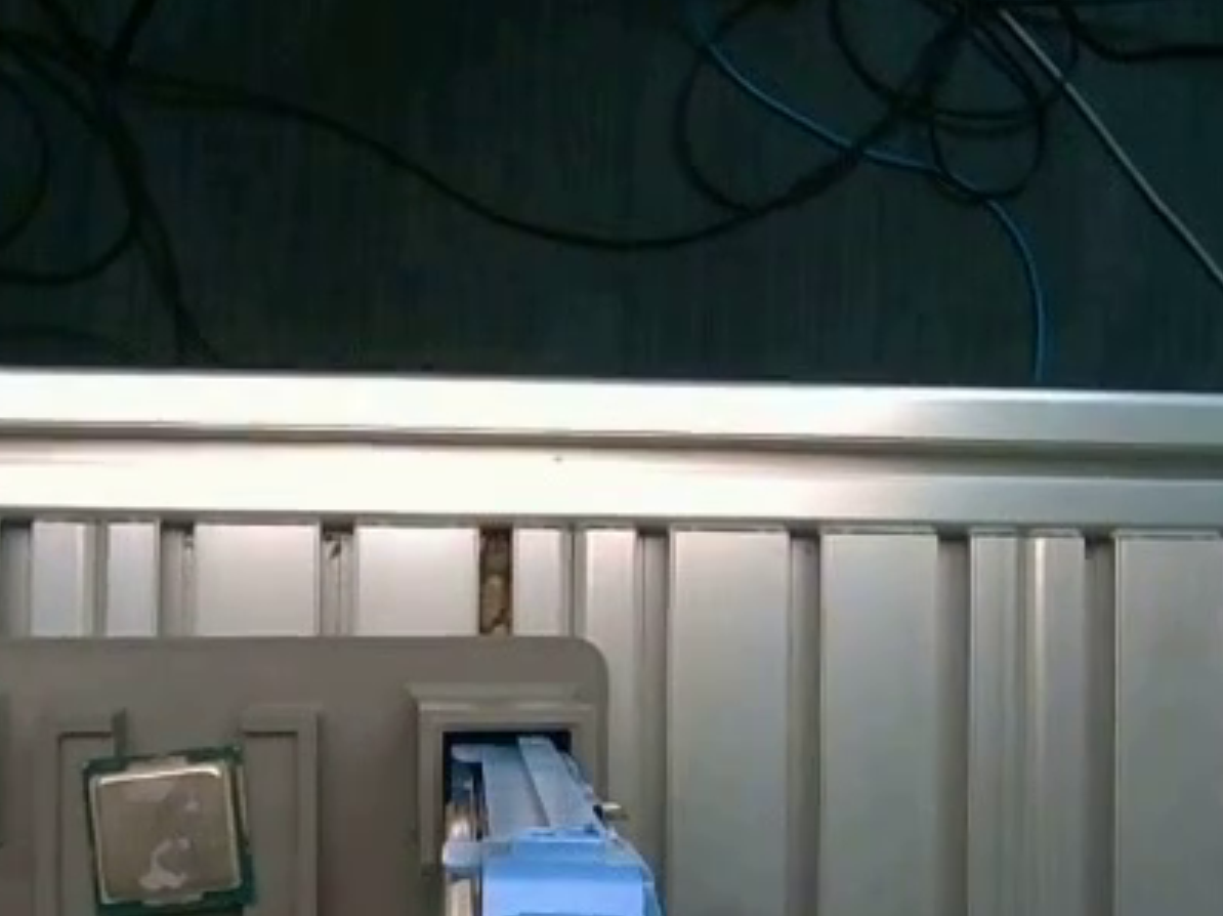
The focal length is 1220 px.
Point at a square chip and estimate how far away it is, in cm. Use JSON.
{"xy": [164, 813], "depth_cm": 28.4}
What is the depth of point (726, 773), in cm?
31.4
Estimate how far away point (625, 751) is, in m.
0.313
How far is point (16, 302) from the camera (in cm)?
113.3
